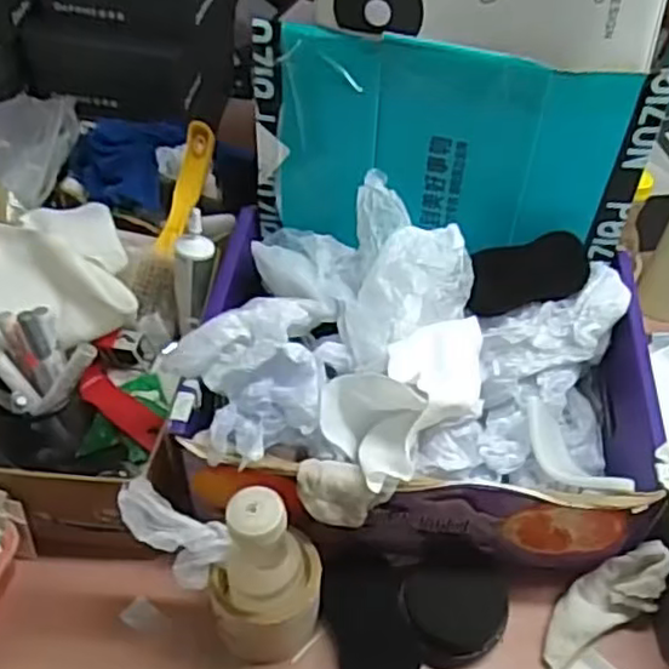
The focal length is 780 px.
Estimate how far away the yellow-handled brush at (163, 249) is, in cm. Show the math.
Edges: (194, 121), (153, 313)
Physical size across the view: about 20.2 cm
Apparent size = sqrt((194 - 153)^2 + (313 - 121)^2) = 196 px
Depth = focal length * physical size / apparent size = 780 * 20.2 / 196 = 80.4 cm
